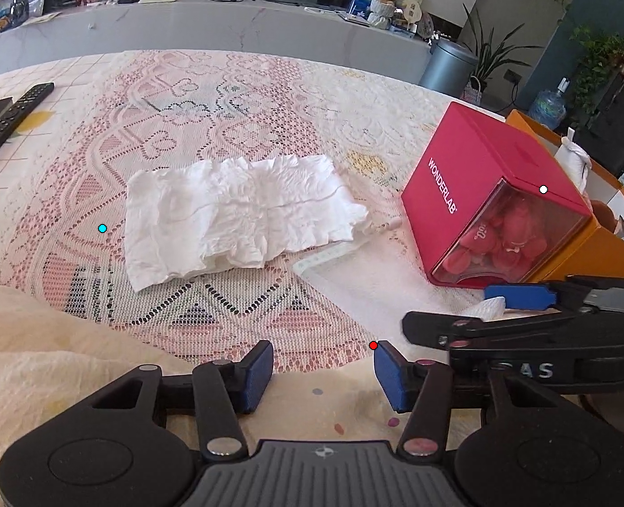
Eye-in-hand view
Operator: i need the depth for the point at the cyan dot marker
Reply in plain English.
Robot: 23.0 cm from the camera.
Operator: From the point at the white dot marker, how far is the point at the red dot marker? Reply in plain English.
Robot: Close to 17.2 cm.
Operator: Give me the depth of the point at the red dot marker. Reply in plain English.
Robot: 22.3 cm from the camera.
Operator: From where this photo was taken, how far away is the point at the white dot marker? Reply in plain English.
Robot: The camera is 20.1 cm from the point at the white dot marker.
